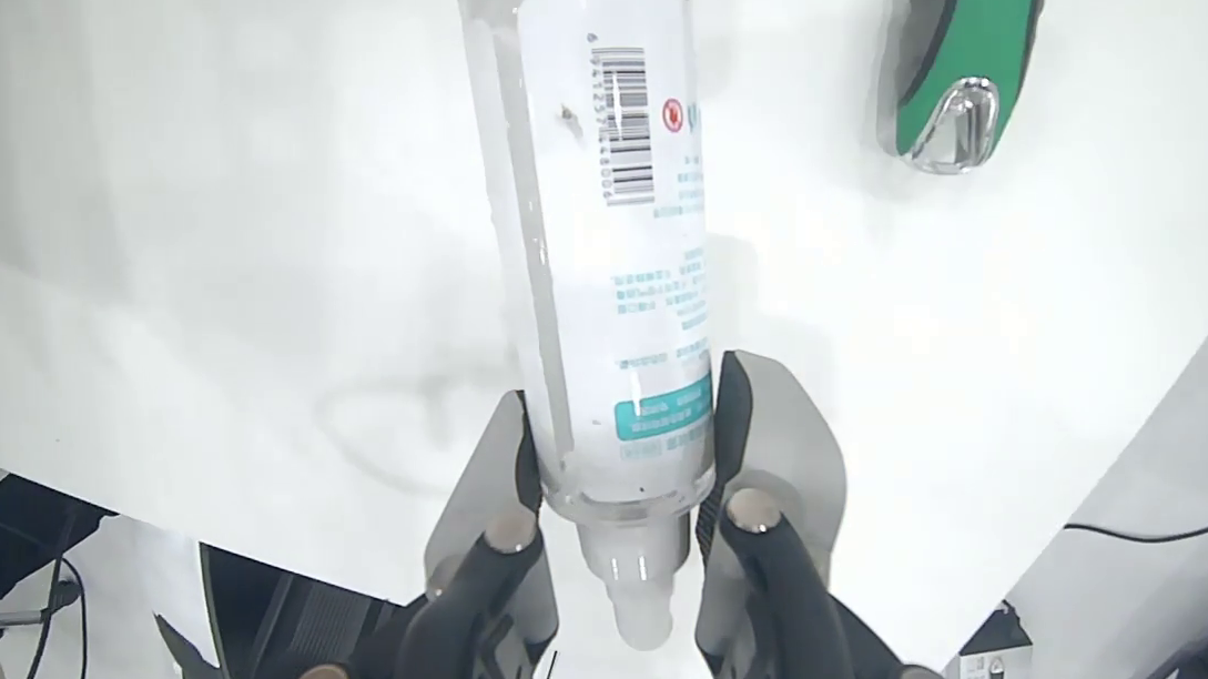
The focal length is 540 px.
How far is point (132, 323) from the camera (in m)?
0.197
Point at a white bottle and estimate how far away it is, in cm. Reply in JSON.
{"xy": [577, 36], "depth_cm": 7.6}
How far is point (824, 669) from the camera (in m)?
0.065
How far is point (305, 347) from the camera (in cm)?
19.6
